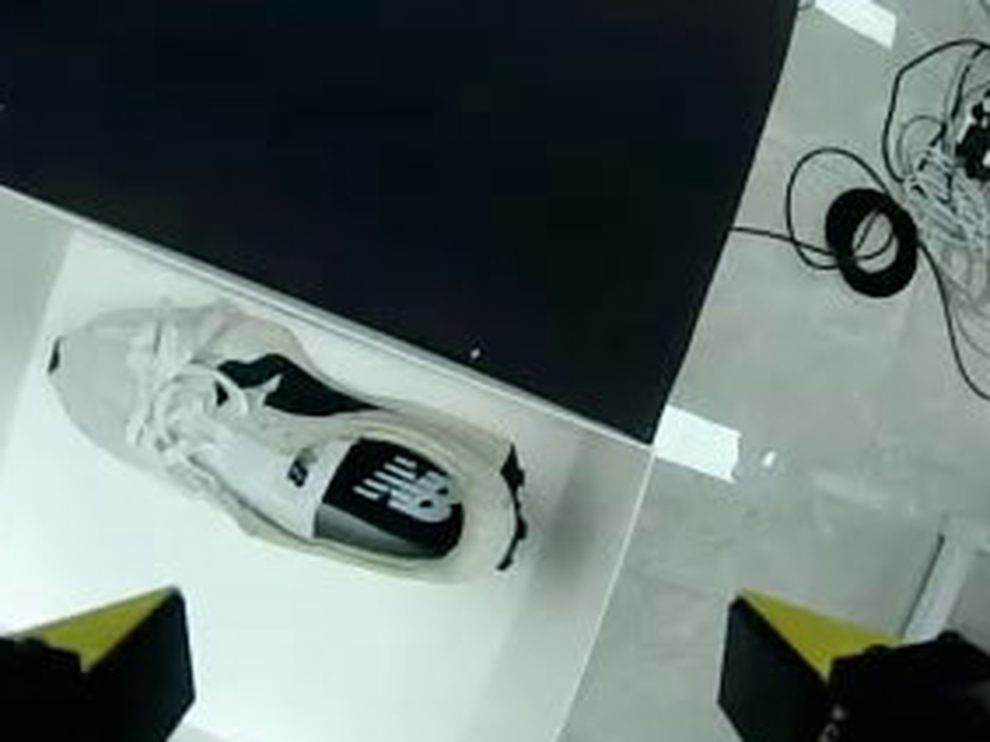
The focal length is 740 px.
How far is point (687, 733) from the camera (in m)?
1.181
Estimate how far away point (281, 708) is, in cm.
44.2
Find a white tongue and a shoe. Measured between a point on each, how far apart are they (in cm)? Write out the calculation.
White tongue: pixel (281, 484), depth ≈ 34.7 cm
Shoe: pixel (204, 397), depth ≈ 37.3 cm
Gap across the image ≈ 6.2 cm
Depth gap = 37.3 - 34.7 = 2.6 cm
Straight-line distance = √(gap across the image² + depth gap²) = √(6.2² + 2.6²) = 6.7 cm
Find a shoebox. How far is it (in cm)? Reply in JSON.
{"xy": [369, 733], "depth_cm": 44.2}
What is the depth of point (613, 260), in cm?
44.3
